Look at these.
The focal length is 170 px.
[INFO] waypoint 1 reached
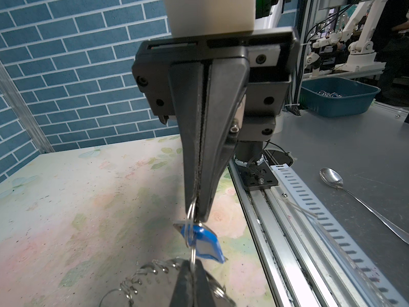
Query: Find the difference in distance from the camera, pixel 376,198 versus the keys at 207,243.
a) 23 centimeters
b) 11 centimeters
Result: a) 23 centimeters
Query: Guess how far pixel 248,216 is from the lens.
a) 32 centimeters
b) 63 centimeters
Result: a) 32 centimeters
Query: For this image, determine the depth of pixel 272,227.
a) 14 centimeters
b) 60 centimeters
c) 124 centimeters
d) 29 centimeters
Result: d) 29 centimeters
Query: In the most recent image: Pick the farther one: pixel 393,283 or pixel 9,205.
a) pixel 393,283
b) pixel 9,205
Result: b) pixel 9,205
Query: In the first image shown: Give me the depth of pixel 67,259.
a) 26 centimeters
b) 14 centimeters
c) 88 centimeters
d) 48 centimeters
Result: a) 26 centimeters
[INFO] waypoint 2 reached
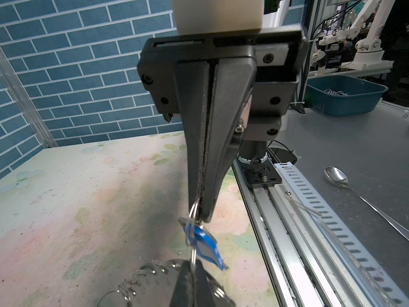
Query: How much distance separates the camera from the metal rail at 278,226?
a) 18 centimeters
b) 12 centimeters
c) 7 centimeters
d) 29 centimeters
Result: d) 29 centimeters
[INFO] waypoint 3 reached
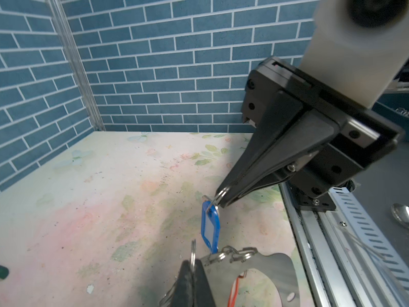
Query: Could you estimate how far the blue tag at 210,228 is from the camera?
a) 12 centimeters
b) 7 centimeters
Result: a) 12 centimeters
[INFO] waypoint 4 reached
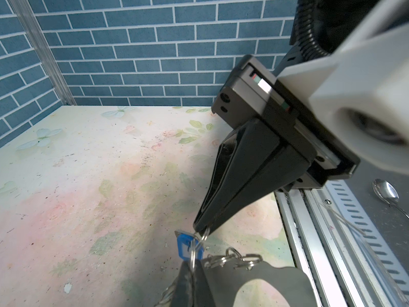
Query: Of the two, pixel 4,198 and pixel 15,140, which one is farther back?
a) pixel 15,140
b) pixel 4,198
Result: a) pixel 15,140
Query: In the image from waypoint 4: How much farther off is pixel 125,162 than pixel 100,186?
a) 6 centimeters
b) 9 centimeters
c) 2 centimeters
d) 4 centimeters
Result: a) 6 centimeters
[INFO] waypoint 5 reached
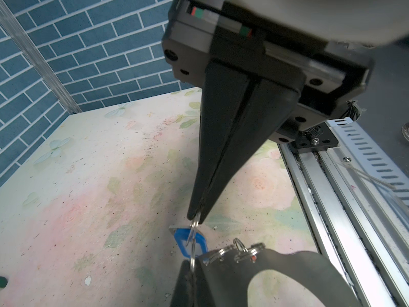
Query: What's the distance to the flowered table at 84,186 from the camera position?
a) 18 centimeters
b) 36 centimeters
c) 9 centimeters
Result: b) 36 centimeters
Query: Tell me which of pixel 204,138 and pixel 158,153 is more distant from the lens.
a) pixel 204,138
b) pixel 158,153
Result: b) pixel 158,153
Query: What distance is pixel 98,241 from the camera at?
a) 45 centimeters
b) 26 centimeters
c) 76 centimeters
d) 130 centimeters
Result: b) 26 centimeters
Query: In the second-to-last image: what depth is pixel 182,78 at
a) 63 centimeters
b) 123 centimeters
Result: a) 63 centimeters
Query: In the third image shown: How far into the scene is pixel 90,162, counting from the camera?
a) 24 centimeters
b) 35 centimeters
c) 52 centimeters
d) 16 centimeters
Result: c) 52 centimeters
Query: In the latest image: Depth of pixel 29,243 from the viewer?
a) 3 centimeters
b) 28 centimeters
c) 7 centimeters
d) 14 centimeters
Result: b) 28 centimeters
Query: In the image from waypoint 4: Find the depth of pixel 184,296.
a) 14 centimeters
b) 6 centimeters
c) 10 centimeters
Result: b) 6 centimeters
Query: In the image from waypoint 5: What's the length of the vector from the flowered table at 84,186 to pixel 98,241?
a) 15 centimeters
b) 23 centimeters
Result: a) 15 centimeters
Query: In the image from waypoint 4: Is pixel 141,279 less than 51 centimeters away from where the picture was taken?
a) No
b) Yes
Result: b) Yes
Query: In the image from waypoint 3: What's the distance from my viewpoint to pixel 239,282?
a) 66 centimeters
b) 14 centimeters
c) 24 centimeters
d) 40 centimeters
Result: c) 24 centimeters
